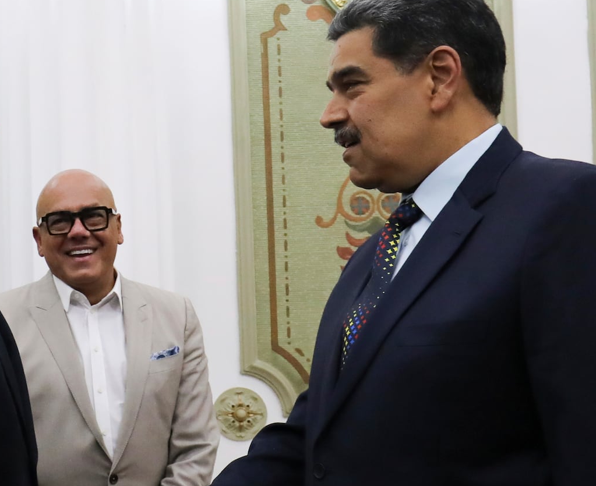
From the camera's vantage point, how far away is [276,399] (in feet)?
12.9

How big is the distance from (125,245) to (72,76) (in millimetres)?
708

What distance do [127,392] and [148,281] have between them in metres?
0.92

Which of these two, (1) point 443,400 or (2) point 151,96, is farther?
(2) point 151,96

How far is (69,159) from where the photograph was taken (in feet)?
12.2

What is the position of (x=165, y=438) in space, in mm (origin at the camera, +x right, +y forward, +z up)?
(-406, 2902, -602)

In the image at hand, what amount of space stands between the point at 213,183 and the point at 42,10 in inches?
38.3

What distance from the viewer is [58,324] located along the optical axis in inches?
116

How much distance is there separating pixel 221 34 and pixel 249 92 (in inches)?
10.9

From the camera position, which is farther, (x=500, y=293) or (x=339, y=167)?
(x=339, y=167)

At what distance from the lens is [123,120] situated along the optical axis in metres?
3.80

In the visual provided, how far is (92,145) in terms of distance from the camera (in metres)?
3.76

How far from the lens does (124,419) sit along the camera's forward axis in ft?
9.27

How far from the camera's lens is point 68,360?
113 inches

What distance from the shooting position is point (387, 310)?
1.61 m

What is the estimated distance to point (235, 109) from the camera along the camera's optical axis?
400 centimetres

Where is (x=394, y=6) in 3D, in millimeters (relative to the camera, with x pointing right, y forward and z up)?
(177, 1820, 440)

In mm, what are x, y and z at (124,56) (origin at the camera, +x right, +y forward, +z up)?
(-697, 3856, 752)

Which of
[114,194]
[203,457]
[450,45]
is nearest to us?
[450,45]

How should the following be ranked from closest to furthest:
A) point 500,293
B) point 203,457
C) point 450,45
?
point 500,293, point 450,45, point 203,457

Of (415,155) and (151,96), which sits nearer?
(415,155)

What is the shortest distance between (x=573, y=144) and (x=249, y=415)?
1780 mm

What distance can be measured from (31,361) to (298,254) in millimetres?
1442
